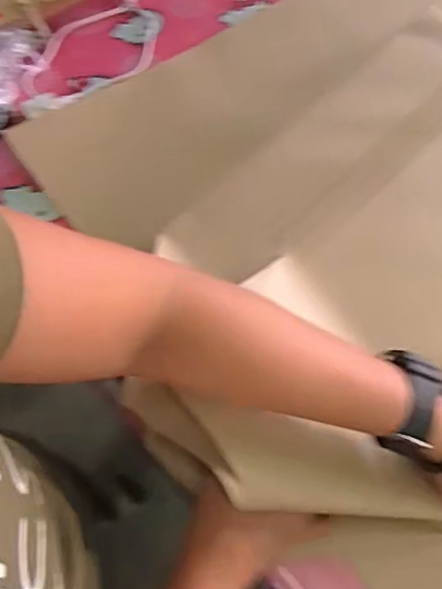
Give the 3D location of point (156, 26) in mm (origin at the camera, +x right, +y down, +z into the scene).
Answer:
(-96, -400, 771)

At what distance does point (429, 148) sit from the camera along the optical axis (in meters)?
0.580

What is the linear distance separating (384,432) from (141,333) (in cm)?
17.5

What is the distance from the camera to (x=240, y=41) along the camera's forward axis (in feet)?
2.424

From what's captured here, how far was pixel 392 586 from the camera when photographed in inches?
17.59

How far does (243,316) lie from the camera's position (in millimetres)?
325

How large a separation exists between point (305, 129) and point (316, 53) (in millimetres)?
154

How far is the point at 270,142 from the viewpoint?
2.036 feet

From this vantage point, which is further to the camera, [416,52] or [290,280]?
[416,52]

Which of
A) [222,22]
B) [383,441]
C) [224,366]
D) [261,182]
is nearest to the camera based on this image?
[224,366]

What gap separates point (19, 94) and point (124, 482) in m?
0.904

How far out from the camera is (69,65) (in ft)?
2.482

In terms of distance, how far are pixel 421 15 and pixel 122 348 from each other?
2.199 ft

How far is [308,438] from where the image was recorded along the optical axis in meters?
0.403

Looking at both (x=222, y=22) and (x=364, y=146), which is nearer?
(x=364, y=146)

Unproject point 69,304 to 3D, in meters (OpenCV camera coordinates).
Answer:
(-0.076, 0.004, 0.282)

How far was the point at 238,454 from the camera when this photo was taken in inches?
14.99

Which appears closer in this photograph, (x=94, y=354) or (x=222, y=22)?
(x=94, y=354)

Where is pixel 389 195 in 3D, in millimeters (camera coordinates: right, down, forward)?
(182, -107, 563)

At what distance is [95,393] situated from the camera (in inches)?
52.96

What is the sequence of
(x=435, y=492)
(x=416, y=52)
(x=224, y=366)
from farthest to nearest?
(x=416, y=52) > (x=435, y=492) > (x=224, y=366)

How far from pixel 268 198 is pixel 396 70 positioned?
253 millimetres

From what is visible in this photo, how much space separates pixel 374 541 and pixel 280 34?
639 mm
